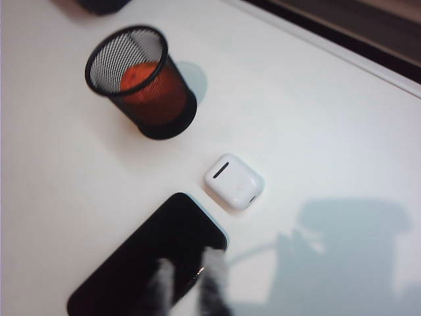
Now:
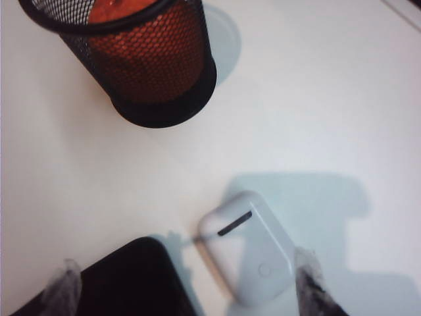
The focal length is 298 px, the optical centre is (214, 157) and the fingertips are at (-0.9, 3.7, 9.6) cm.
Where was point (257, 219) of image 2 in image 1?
[231, 165]
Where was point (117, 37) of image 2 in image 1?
[138, 93]
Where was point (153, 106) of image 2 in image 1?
[163, 125]
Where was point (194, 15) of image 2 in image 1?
[174, 73]
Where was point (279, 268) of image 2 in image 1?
[247, 183]
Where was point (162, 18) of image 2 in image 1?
[157, 78]
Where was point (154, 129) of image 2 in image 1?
[167, 139]
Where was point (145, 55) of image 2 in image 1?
[153, 98]
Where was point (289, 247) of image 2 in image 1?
[251, 173]
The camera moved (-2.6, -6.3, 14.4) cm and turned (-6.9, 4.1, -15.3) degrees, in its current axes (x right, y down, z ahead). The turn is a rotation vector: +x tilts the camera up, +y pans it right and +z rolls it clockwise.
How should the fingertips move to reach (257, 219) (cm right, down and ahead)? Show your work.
Same point in image 1: (231, 165)
Lens distortion: small
With the camera's turn undone = (231, 165) rotated by (6.9, -4.1, 15.3) degrees = (212, 131)
Shift in y = 131 − 219 = -88 px
Pixels from centre = 131 − 157 = -26 px
Depth = (focal length × move down − pixels from centre × move ahead) / shift = (298 × (-6.3) − (-26) × 14.4) / (-88) = (-1877.4 − (-374.4)) / (-88) = -1503 / (-88) = 17.1 cm
Right of the camera = (x − centre x) × depth / focal length = (257 − 214) × 17.1 / 298 = 2.5 cm
Down from the camera = (y − centre y) × depth / focal length = (219 − 157) × 17.1 / 298 = 3.6 cm
From the fingertips = (right, down, depth) − fingertips = (2.5, 3.6, 17.1) − (-0.9, 3.7, 9.6) = (3.4, -0.1, 7.5) cm
Between the fingers? no
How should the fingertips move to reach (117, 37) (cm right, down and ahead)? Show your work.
Same point in image 1: (138, 93)
Lens distortion: small
With the camera's turn undone = (138, 93) rotated by (6.9, -4.1, 15.3) degrees = (138, 31)
Shift in x = 138 − 117 = 21 px
Pixels from centre = 138 − 214 = -76 px
Depth = (focal length × move right − pixels from centre × move ahead) / shift = (298 × (-2.6) − (-76) × 14.4) / 21 = (-774.8 − (-1094.4)) / 21 = 319.6 / 21 = 15.2 cm
Right of the camera = (x − centre x) × depth / focal length = (117 − 214) × 15.2 / 298 = -4.9 cm
Down from the camera = (y − centre y) × depth / focal length = (37 − 157) × 15.2 / 298 = -6.1 cm
From the fingertips = (right, down, depth) − fingertips = (-4.9, -6.1, 15.2) − (-0.9, 3.7, 9.6) = (-4.0, -9.8, 5.6) cm
Between the fingers? no
